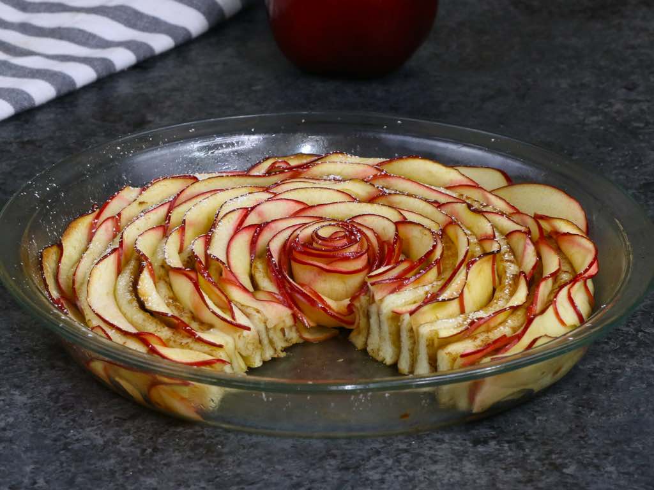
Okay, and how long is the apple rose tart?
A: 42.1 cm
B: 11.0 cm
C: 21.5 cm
C
